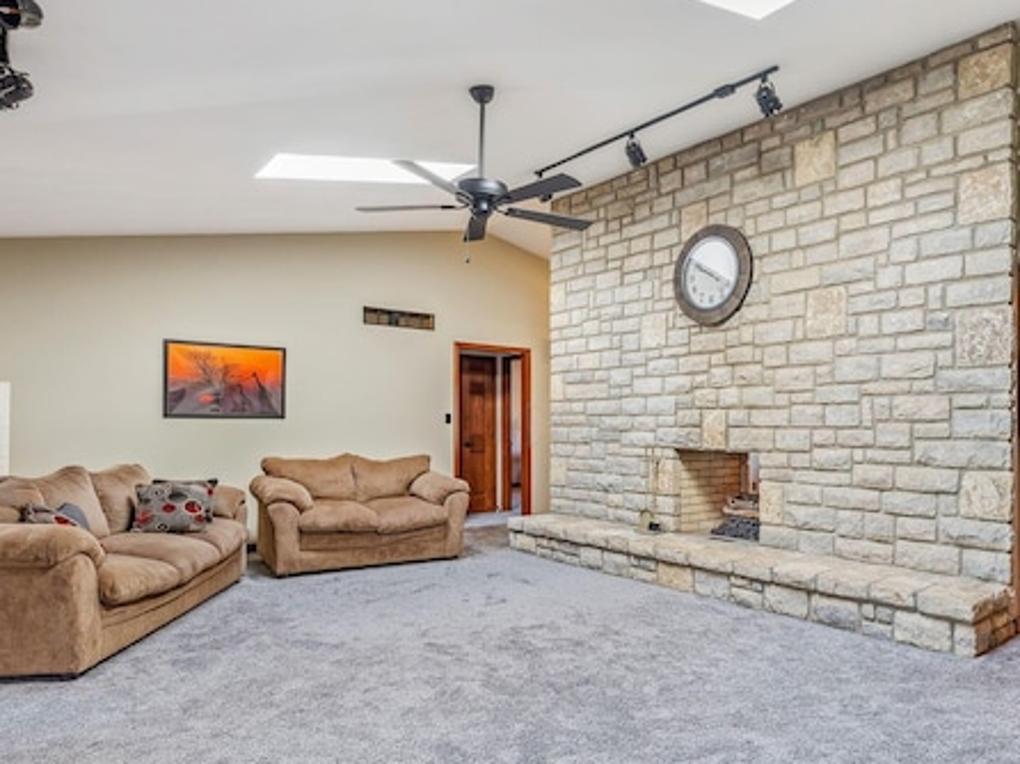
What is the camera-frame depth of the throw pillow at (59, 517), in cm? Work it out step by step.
Edges: (20, 511), (87, 520)
Actual size across the view ≈ 34.2 cm
Size in the image = √((87 - 20)² + (520 - 511)²) = 68 px
Focal length ≈ 730 px
Depth = focal length · actual size / size in the image = 730 · 34.2 / 68 = 367.1 cm
